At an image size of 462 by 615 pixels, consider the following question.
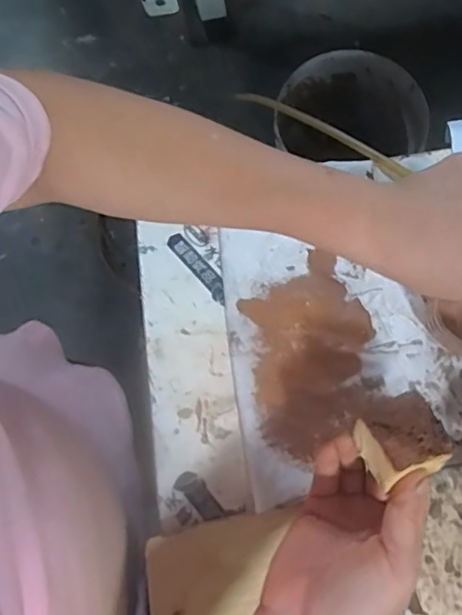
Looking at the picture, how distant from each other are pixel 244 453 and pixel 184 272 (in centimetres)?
15.1

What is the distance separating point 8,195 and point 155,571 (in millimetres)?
288

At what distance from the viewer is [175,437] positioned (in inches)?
18.96

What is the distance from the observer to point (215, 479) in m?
0.474

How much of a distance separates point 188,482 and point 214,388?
69 millimetres

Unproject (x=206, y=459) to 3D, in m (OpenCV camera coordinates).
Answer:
(-0.014, 0.107, 0.477)

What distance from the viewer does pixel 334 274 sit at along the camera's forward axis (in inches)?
18.86

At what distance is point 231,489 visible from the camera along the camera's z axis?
18.53 inches

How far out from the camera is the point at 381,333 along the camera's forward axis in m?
0.474

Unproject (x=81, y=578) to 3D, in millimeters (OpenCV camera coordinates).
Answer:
(-86, 155, 404)

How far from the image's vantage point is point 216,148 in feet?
1.055

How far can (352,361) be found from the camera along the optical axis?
464mm

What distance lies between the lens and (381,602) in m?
0.336

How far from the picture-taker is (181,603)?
17.72 inches

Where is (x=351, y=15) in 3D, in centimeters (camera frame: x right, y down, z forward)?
(35.4, -86.3, 148.3)
